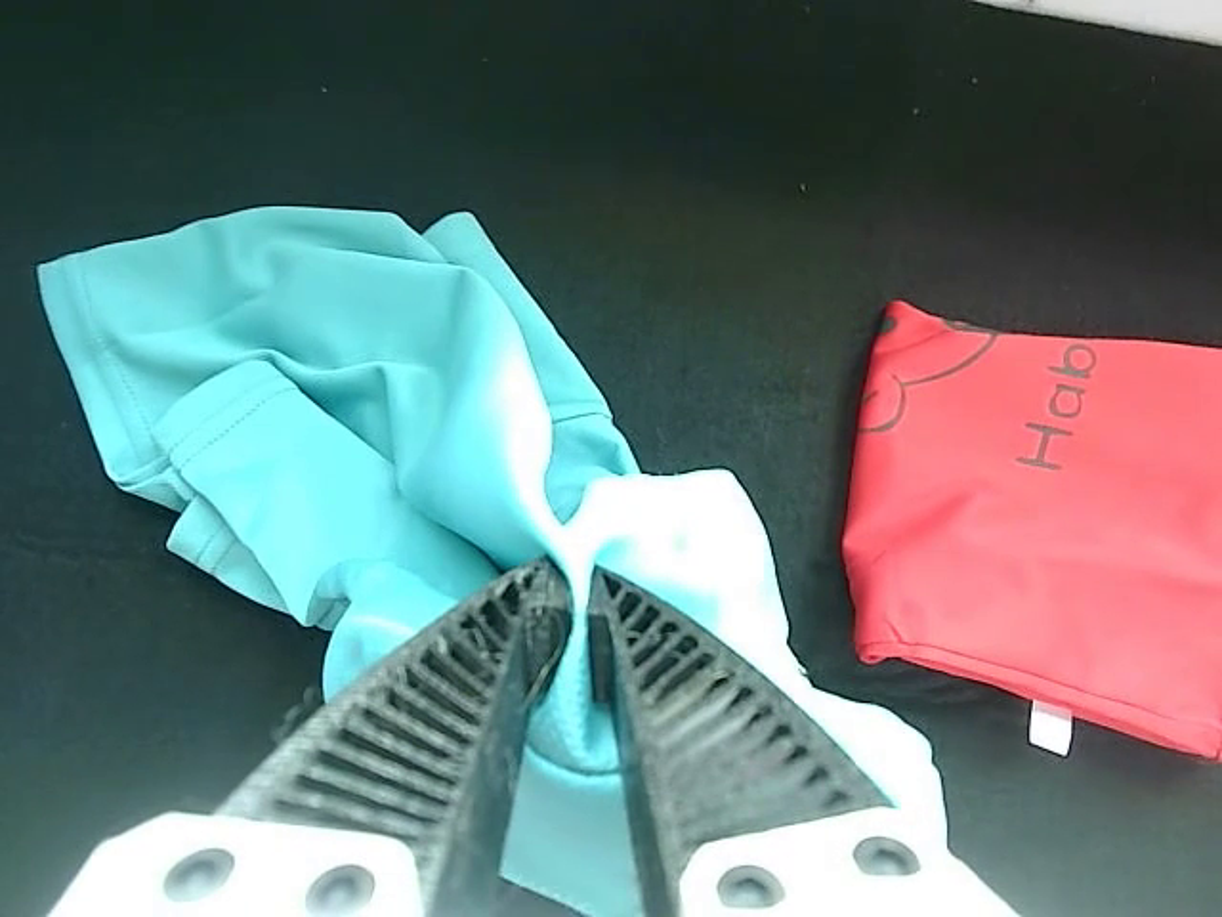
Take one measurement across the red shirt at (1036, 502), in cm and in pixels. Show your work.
Actual span ≈ 14.5 cm
Opposite edges: (1028, 737), (1043, 338)
Span in the image = √((1043 − 1028)² + (737 − 338)²) = 399 px
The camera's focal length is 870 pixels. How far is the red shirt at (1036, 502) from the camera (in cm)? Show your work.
Depth = focal length × actual span ÷ span in the image = 870 × 14.5 ÷ 399 = 31.6 cm
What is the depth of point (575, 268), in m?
0.35
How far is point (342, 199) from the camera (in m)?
0.36
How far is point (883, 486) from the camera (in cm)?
31.2
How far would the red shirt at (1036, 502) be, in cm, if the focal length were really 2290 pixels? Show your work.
Depth = focal length × actual span ÷ span in the image = 2290 × 14.5 ÷ 399 = 83.2 cm
